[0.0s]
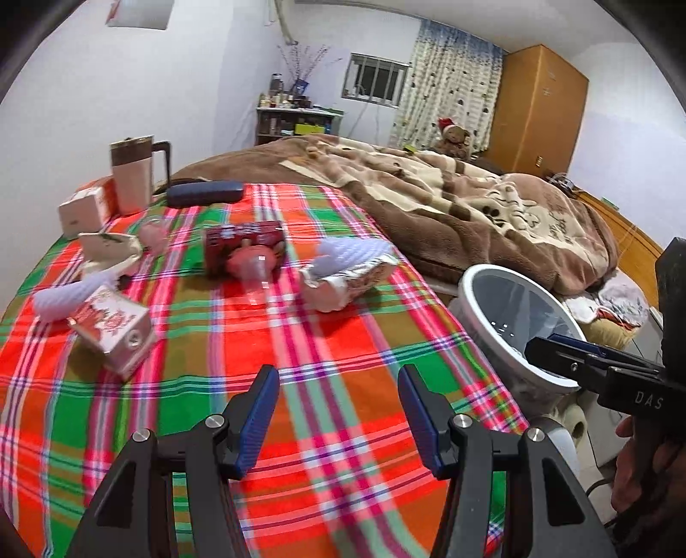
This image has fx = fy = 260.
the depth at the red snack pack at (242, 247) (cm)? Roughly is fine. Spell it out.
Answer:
Twenty-three centimetres.
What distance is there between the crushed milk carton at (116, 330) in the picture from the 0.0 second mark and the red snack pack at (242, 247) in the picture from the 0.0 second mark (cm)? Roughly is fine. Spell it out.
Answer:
Fourteen centimetres.
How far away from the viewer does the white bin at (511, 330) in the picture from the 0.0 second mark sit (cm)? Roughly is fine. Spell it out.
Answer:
Forty centimetres.
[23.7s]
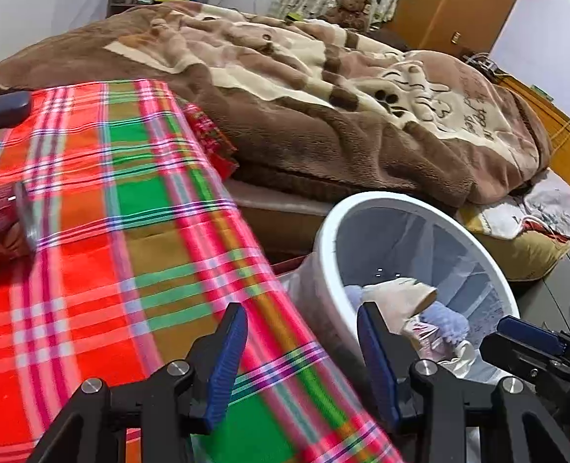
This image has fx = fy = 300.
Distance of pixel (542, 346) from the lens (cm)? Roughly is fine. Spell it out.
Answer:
Fifteen centimetres.
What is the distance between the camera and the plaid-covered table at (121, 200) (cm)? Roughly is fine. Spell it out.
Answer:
Twenty-two centimetres.
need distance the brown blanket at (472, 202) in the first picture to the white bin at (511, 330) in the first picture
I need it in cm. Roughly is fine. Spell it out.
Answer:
Sixty-three centimetres.
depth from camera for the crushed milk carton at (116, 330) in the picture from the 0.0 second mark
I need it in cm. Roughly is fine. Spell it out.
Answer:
Fourteen centimetres.
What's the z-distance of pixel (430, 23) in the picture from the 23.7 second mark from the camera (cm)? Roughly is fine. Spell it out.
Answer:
One hundred forty-four centimetres.
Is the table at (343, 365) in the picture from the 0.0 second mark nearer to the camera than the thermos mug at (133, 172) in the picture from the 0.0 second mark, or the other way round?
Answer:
The table.
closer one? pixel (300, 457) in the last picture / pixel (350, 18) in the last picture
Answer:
Pixel (300, 457) in the last picture.
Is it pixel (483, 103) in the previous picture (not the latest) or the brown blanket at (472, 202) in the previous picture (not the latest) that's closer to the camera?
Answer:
The brown blanket at (472, 202) in the previous picture (not the latest).
